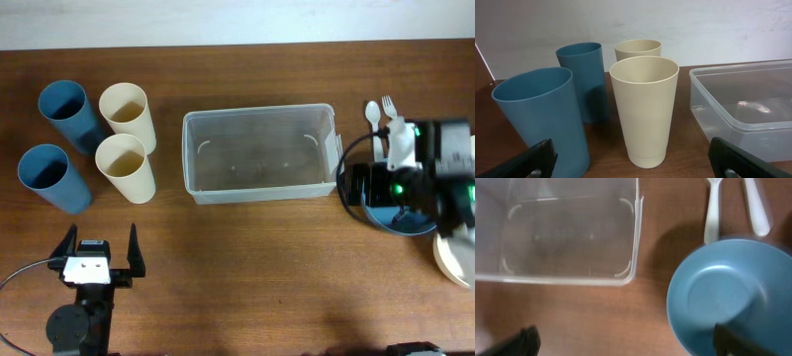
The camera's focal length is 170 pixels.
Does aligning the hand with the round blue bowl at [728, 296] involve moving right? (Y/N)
Y.
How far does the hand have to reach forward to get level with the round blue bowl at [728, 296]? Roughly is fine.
Estimated 15 centimeters.
